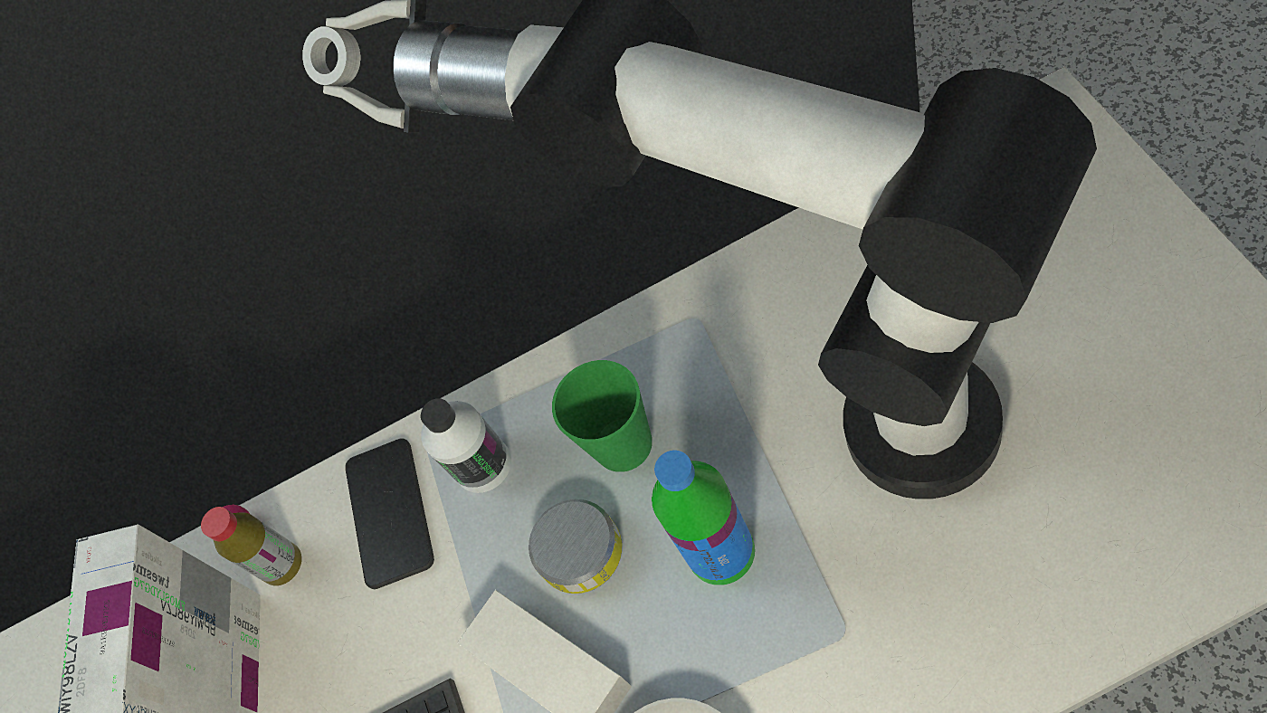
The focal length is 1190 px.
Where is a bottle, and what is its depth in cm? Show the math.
Position in the image: (701, 518)
Endpoints: (667, 533), (733, 500)
Size in pixels = √((733 − 667)² + (533 − 500)²) = 74 px
Physical size ≈ 6.1 cm
Distance = focal length × physical size / size in pixels = 1190 × 6.1 / 74 = 98.1 cm
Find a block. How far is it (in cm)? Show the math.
Position in the image: (541, 660)
Endpoints: (525, 693), (563, 637)
Size in pixels = √((563 − 525)² + (693 − 637)²) = 68 px
Physical size ≈ 5.9 cm
Distance = focal length × physical size / size in pixels = 1190 × 5.9 / 68 = 103.2 cm
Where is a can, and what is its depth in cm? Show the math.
Position in the image: (575, 546)
Endpoints: (543, 513), (608, 578)
Size in pixels = √((608 − 543)² + (578 − 513)²) = 92 px
Physical size ≈ 8.9 cm
Distance = focal length × physical size / size in pixels = 1190 × 8.9 / 92 = 115.1 cm
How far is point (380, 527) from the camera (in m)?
1.214
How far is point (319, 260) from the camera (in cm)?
155.1
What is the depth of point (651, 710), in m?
1.029
